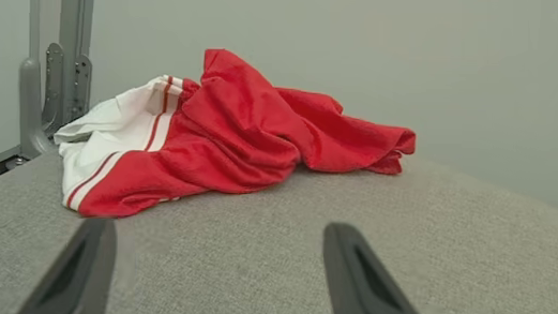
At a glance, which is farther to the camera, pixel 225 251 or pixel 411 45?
pixel 411 45

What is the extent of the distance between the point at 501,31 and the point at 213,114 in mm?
479

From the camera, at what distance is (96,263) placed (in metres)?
0.092

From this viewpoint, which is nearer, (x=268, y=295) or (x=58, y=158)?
(x=268, y=295)

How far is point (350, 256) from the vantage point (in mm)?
101

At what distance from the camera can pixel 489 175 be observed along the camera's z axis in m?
0.793

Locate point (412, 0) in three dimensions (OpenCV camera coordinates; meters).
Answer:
(0.167, -0.197, 0.719)

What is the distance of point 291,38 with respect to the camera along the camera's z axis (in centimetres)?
76.1

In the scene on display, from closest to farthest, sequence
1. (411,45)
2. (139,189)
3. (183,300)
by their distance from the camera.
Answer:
(183,300), (139,189), (411,45)

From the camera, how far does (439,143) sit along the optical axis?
0.789 m

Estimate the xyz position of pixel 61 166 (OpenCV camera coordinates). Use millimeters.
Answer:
(-156, 6, 361)

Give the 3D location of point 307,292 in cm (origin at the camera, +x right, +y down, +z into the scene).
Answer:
(1.7, 7.9, 30.3)

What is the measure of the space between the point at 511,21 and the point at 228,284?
57.8 centimetres

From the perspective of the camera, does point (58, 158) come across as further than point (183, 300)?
Yes

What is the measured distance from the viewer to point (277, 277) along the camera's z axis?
0.308 m

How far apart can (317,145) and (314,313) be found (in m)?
0.179

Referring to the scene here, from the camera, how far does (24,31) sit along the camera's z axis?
793mm

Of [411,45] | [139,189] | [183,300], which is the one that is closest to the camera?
[183,300]

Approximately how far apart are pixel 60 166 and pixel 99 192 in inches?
2.45

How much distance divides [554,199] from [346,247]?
787 millimetres

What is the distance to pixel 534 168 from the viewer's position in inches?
30.80

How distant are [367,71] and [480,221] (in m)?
0.367

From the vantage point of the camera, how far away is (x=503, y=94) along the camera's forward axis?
75.0cm
